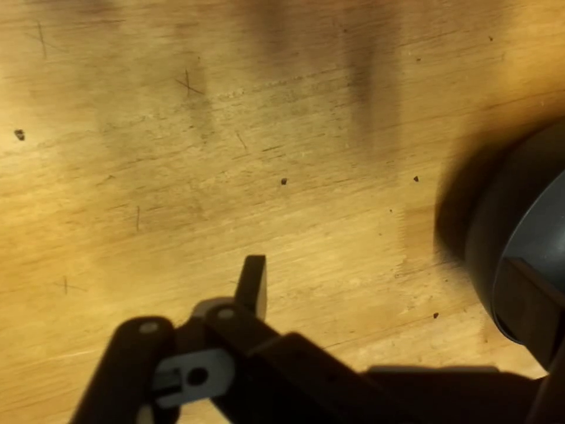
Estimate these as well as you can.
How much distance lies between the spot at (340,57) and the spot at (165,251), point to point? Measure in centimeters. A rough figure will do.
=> Roughly 16 cm
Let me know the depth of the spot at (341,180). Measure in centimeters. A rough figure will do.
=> Roughly 28 cm
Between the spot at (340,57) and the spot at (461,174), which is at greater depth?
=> The spot at (461,174)
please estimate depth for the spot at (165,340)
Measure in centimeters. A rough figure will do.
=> Roughly 10 cm
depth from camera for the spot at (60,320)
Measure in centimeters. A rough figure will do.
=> Roughly 30 cm
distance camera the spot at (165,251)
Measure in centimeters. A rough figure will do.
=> Roughly 28 cm
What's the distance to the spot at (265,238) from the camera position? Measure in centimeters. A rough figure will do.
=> Roughly 29 cm
